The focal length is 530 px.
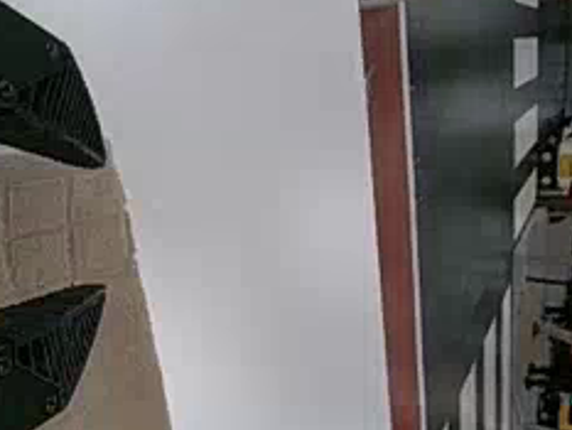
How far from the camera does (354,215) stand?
2.028 ft

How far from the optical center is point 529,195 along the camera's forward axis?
25.167 feet

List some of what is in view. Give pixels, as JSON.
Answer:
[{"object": "towel", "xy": [13, 242]}]

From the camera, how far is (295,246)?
1.701ft

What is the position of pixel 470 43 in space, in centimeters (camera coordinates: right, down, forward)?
(149.8, -139.9, 432.8)

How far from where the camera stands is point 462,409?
4573 millimetres

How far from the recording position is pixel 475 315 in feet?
16.101

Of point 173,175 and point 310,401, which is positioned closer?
point 173,175

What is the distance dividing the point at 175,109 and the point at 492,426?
631.4cm

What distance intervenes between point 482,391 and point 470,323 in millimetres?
1006

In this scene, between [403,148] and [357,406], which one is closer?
[357,406]

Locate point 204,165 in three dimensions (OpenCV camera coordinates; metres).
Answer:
(-0.061, -0.037, 0.406)

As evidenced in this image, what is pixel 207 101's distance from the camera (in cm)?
40.3

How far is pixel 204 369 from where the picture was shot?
419 mm

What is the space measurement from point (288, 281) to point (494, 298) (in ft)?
18.522

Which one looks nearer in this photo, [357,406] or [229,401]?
[229,401]

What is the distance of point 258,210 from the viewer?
465 millimetres

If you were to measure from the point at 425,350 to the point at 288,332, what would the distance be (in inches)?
131.57
